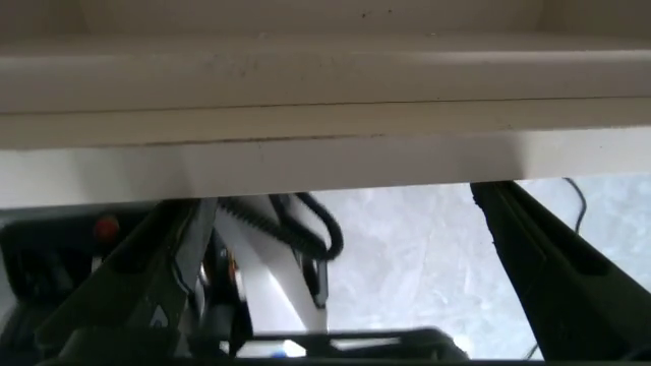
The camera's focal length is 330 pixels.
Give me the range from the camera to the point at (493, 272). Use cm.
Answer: Depth: 102.3 cm.
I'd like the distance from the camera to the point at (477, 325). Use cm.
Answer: About 115.8 cm from the camera.
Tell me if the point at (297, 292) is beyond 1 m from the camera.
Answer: No.
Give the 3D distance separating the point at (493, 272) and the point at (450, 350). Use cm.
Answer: The distance is about 83.3 cm.
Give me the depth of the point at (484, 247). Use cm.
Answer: About 96.4 cm.
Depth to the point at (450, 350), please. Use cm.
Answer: The camera is 31.1 cm from the point at (450, 350).
